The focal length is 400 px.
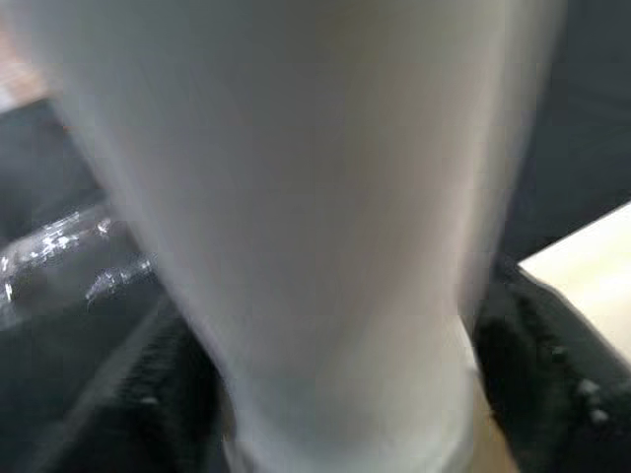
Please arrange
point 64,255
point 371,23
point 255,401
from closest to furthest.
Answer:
point 371,23 → point 255,401 → point 64,255

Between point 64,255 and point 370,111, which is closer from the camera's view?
point 370,111

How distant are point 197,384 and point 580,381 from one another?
5.8 centimetres

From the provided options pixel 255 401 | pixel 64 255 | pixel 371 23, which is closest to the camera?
pixel 371 23

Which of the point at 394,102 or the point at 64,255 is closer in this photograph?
the point at 394,102

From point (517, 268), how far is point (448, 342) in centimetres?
2.1

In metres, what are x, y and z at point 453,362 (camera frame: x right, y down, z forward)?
(0.024, 0.023, 0.068)

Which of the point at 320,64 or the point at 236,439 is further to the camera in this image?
the point at 236,439

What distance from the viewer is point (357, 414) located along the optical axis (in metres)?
0.06

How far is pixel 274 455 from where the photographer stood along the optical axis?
67 millimetres

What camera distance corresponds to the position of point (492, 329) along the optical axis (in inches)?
2.71

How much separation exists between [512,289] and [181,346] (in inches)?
2.25

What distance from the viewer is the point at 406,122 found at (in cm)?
5.0

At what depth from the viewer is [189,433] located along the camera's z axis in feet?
0.20

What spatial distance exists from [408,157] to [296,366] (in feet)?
0.11

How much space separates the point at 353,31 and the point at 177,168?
2.6cm

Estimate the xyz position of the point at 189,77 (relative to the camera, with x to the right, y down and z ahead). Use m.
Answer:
(-0.014, -0.016, 0.042)

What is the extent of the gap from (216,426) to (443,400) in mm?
39

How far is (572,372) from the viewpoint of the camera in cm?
5.9

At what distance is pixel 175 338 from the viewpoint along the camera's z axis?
0.205ft

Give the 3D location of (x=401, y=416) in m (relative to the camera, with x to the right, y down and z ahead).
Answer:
(0.014, 0.030, 0.064)

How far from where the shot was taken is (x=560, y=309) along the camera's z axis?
0.218 feet

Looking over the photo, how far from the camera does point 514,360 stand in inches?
2.61
